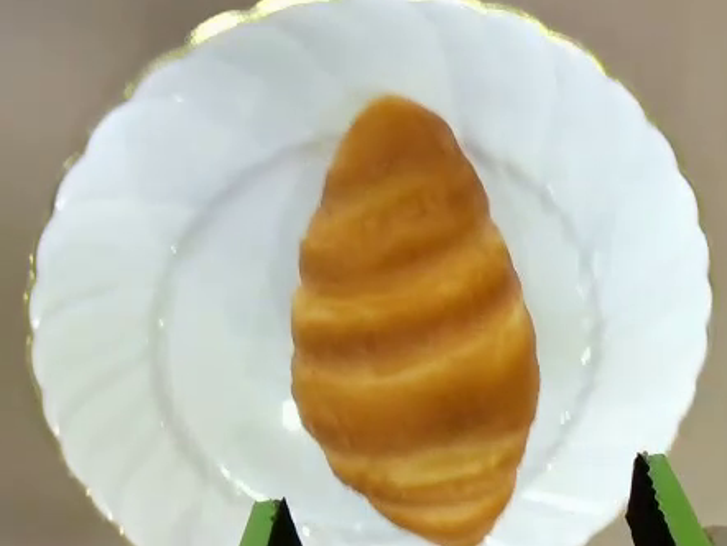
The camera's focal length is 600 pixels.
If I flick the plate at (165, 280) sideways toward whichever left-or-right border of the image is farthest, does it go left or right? Right
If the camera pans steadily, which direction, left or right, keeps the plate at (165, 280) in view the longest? Left
